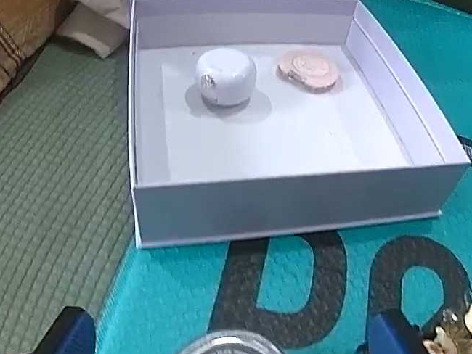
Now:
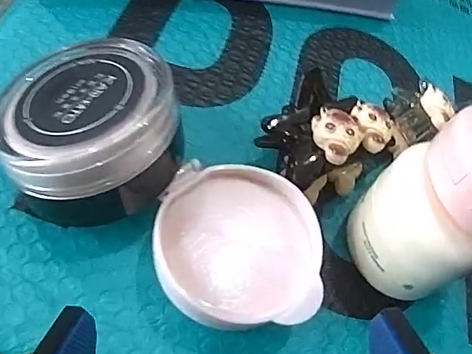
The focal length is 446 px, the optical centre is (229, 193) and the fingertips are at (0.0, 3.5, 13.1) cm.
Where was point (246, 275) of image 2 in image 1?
out of view
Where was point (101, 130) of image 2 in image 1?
out of view
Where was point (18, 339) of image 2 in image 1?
out of view
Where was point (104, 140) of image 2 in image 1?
out of view
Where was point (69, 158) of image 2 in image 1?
out of view
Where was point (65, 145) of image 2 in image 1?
out of view
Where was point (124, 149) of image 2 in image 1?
out of view
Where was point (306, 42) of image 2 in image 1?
[373, 262]
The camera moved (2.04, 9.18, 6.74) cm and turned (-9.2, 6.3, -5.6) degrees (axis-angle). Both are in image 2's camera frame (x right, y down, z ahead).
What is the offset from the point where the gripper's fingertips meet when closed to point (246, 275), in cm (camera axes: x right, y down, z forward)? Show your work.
Same point in image 1: out of view, so can't triangulate
Depth by eye ≈ 14.8 cm
Right of the camera = (x - centre x) × depth / focal length = (246 - 229) × 14.8 / 446 = 0.6 cm
Down from the camera = (y - centre y) × depth / focal length = (275 - 193) × 14.8 / 446 = 2.7 cm
Offset = (right, down, depth) - fingertips = (0.6, 2.7, 14.8) - (0.0, 3.5, 13.1) = (0.6, -0.8, 1.7) cm
Would the fingertips close on that exact spot? no
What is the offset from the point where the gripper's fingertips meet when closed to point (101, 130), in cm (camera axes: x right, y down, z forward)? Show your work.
Same point in image 1: out of view, so can't triangulate
Depth by eye ≈ 12.9 cm
Right of the camera = (x - centre x) × depth / focal length = (101 - 229) × 12.9 / 446 = -3.7 cm
Down from the camera = (y - centre y) × depth / focal length = (130 - 193) × 12.9 / 446 = -1.8 cm
Offset = (right, down, depth) - fingertips = (-3.7, -1.8, 12.9) - (0.0, 3.5, 13.1) = (-3.7, -5.3, -0.2) cm
Would the fingertips close on that exact spot? no
